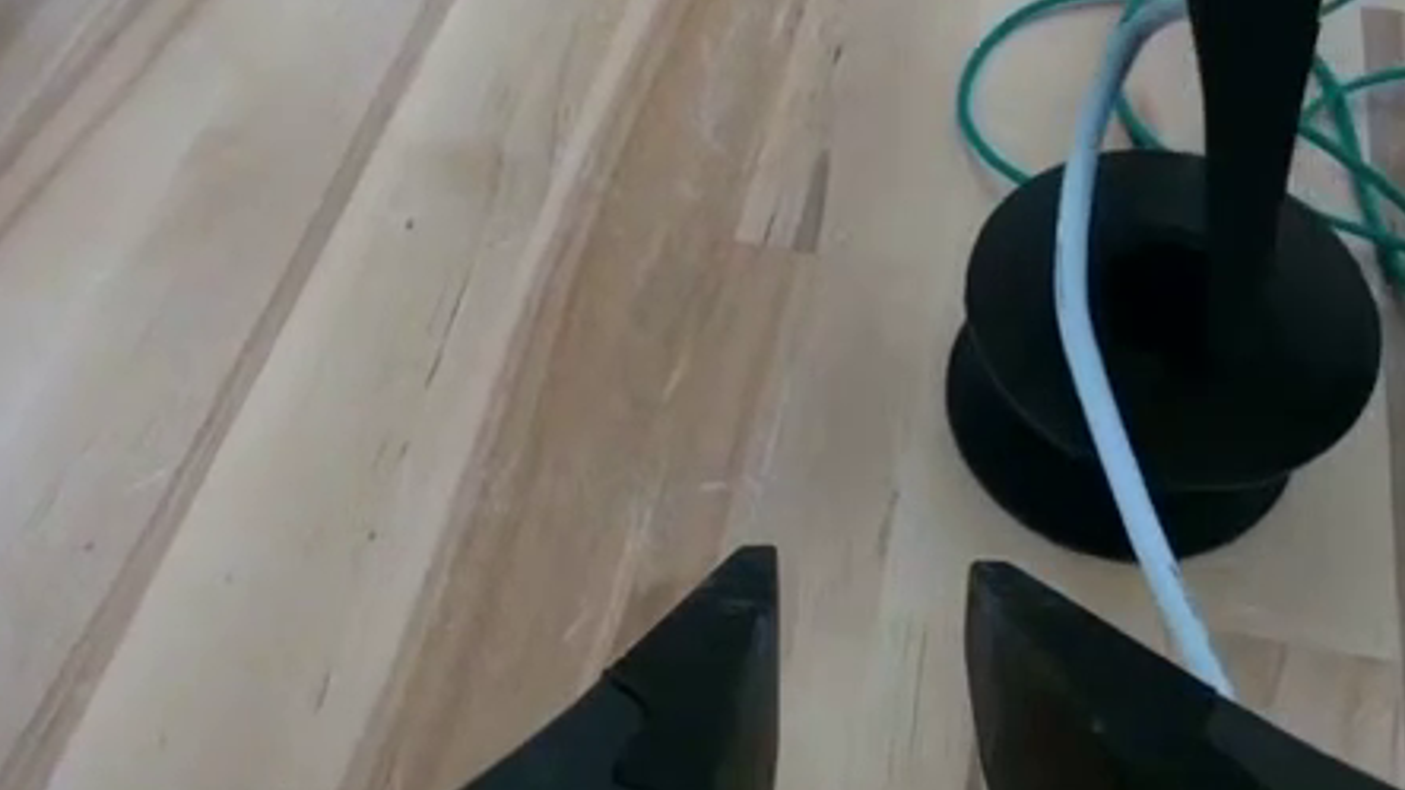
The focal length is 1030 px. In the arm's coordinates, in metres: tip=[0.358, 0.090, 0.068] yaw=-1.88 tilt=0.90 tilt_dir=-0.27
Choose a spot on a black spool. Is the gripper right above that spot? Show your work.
Black spool: at (1156, 388)
Where the gripper would land: (869, 755)
Error right in the image ≈ 0.047 m
Error up in the image ≈ 0.049 m
Image right, in the arm's axes = (cos(yaw), sin(yaw)) = (cos(-1.88), sin(-1.88)) = (-0.304, -0.953)
Image up, in the arm's axes = (-sin(yaw), cos(yaw)) = (0.953, -0.304)
Move = error right × image right + error up × image up = 0.047 × (-0.304, -0.953) + 0.049 × (0.953, -0.304) = (0.032, -0.060) m
New position = tip + move = (0.358, 0.090) + (0.032, -0.060) = (0.390, 0.030) m
Length of the move = √(0.032² + (-0.060)²) = 0.068 m
Lined up (within 0.02 m)? 0.068 ≥ 0.02, so no
